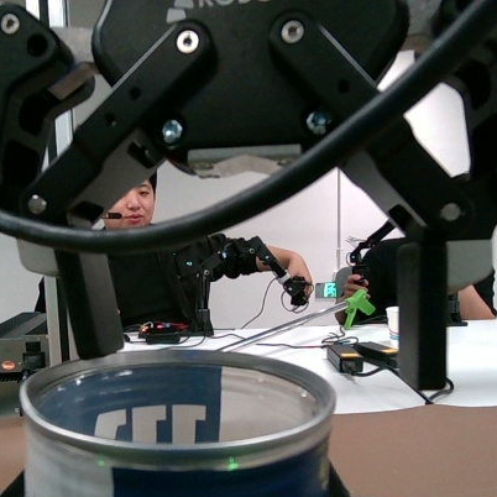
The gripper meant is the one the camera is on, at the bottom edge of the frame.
In its own camera frame, must the tool tip rise or drop to point straight at the can?
[A] up
[B] down
[A] up
